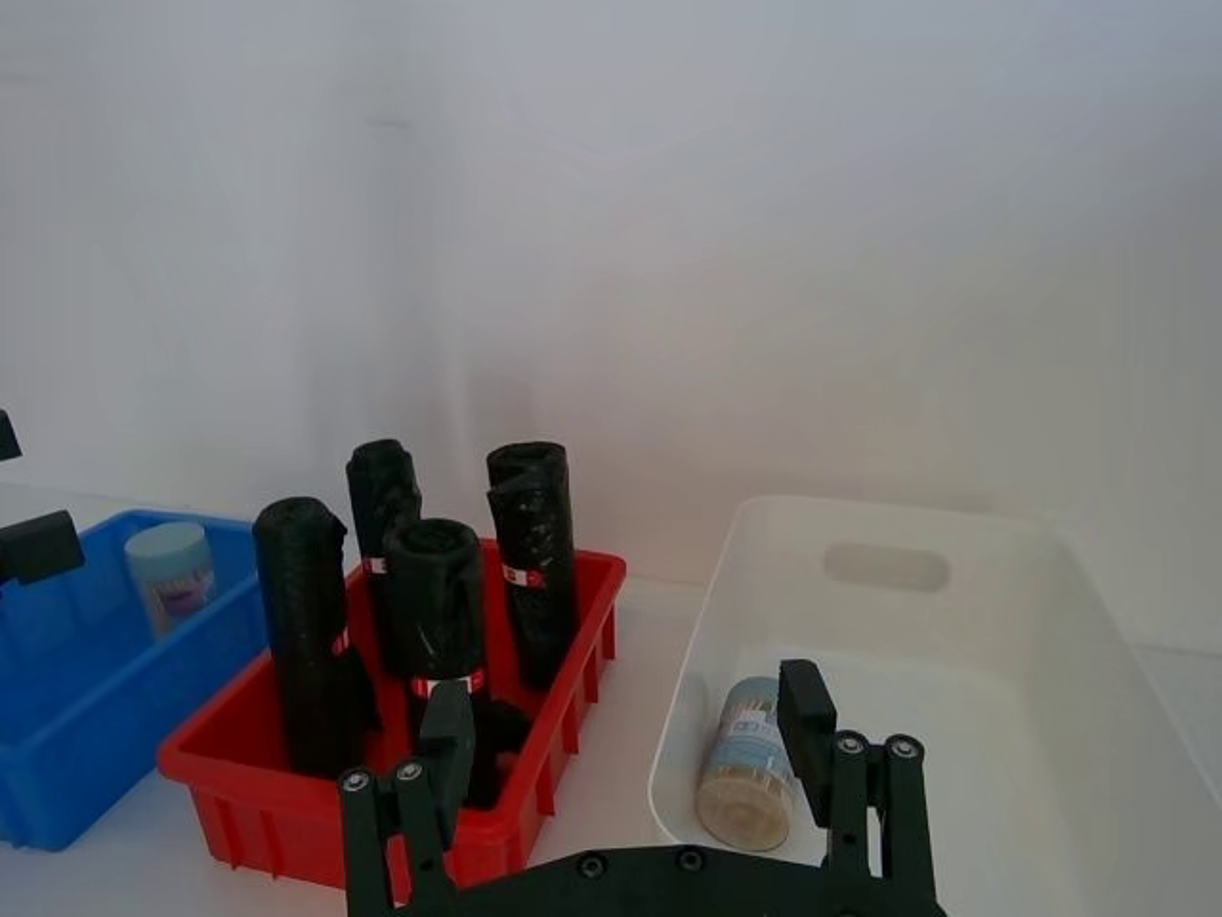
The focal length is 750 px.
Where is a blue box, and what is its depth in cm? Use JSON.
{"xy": [90, 639], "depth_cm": 54.4}
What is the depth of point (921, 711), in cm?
46.0
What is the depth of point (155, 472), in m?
0.74
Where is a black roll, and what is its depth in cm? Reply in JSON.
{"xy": [527, 472], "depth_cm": 42.6}
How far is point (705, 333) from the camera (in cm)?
53.8
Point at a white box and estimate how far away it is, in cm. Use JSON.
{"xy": [961, 631], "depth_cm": 48.5}
